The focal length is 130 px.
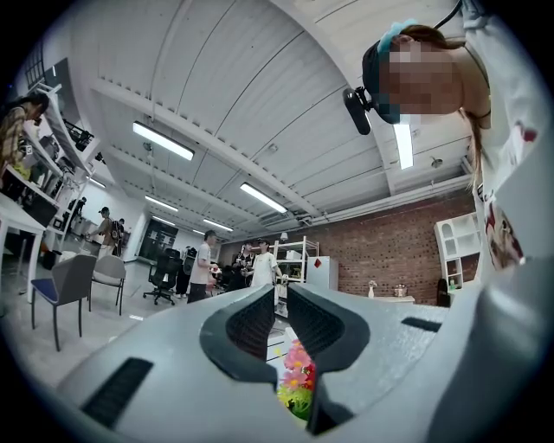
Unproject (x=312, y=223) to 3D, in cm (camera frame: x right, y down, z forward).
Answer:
(98.2, 10.3, 362.7)

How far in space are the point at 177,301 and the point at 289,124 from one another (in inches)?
164.38

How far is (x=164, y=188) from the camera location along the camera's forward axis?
3454 mm

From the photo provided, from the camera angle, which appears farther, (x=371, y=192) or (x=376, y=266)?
(x=371, y=192)

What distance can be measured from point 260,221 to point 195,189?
2.338 metres

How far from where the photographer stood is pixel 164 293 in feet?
6.920

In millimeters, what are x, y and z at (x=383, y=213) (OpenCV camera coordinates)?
(2396, -153, 2502)

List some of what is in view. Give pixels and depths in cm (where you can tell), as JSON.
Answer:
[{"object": "red brick wall", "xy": [390, 252], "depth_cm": 216.0}, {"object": "white ceiling", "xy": [259, 69]}]

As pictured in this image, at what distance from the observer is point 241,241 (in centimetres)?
540.8

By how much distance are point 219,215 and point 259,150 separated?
11.822 ft

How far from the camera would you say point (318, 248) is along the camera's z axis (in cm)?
338.9

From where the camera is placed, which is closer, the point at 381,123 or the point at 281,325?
the point at 381,123

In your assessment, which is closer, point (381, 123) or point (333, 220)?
point (381, 123)

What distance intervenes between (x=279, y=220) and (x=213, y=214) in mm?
2774

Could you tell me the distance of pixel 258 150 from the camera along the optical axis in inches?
82.77

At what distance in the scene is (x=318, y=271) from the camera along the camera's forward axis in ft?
8.463

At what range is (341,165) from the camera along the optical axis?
7.048 ft

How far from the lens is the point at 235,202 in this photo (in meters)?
3.900
